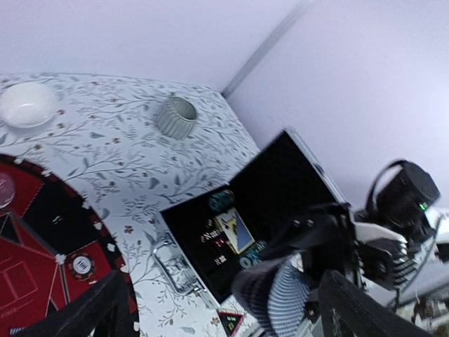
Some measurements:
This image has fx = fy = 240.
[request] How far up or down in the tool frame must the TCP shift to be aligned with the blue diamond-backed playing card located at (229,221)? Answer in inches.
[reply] down: 9.3
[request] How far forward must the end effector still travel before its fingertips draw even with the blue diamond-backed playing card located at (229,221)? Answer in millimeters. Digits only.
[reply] 340
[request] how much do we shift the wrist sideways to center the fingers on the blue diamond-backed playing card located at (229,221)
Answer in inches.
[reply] right: 0.5
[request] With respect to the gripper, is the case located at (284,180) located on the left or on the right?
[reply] right
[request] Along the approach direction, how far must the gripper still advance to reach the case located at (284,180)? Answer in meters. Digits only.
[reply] 0.345
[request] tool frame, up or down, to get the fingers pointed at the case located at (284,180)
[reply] down
